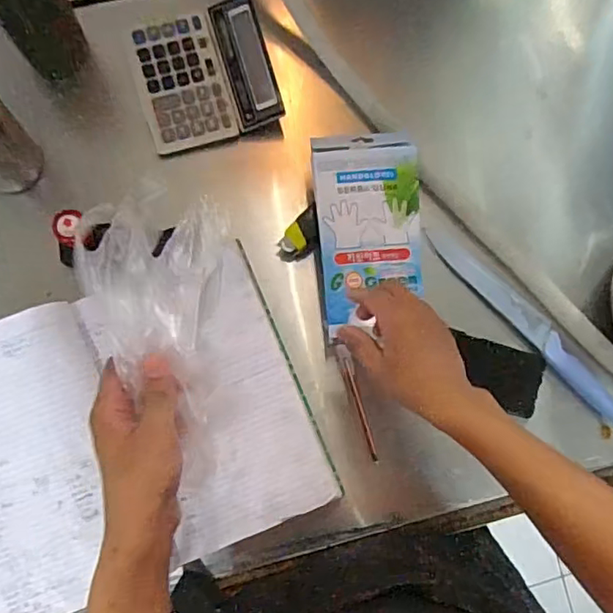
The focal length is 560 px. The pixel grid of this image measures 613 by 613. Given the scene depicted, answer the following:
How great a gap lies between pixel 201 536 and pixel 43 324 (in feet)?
0.90

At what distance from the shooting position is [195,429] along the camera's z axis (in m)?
0.42

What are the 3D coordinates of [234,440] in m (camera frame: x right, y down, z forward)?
(-0.077, 0.147, 0.587)

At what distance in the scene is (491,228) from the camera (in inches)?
26.45

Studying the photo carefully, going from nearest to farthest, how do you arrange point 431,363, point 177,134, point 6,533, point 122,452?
point 122,452 → point 431,363 → point 6,533 → point 177,134

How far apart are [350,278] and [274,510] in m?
0.26

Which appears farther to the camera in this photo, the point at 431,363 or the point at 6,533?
the point at 6,533

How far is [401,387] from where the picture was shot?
48.8 centimetres

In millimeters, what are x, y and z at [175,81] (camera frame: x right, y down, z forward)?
(-146, -245, 676)

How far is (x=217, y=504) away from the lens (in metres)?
0.58

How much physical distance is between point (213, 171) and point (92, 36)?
191mm

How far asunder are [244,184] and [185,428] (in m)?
0.35

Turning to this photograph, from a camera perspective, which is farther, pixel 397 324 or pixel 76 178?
pixel 76 178

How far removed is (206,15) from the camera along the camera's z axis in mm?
690

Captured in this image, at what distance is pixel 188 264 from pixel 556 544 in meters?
0.36

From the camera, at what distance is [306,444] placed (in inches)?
23.08

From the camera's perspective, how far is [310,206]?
64.8 cm

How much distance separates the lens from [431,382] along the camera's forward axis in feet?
1.58

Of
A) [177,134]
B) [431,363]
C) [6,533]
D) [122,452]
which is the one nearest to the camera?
[122,452]

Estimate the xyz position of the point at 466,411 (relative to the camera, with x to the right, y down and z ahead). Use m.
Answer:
(0.137, 0.091, 0.463)

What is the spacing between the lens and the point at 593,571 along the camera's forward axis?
1.262 ft

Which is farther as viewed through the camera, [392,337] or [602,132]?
[602,132]

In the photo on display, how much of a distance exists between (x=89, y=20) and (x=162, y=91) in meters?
0.11
